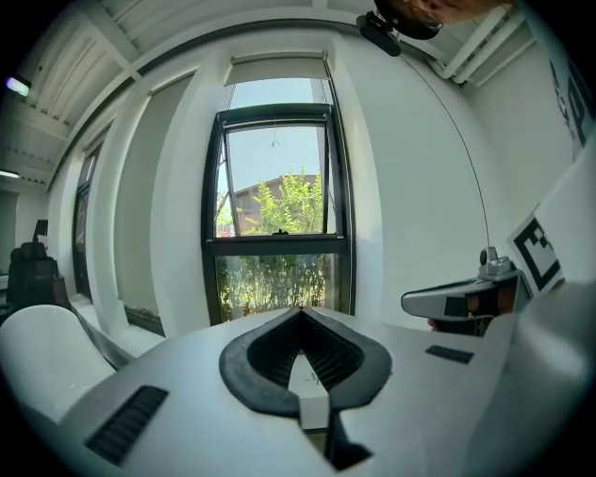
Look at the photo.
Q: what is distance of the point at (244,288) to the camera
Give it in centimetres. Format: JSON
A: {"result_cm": 81.7}
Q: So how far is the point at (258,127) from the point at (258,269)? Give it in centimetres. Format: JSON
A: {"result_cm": 91.6}
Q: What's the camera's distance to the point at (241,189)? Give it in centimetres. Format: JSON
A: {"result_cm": 86.1}
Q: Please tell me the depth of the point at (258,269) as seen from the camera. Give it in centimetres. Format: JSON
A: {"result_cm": 81.3}
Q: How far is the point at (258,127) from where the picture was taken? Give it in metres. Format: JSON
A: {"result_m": 0.789}
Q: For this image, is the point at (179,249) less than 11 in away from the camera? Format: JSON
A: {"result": false}
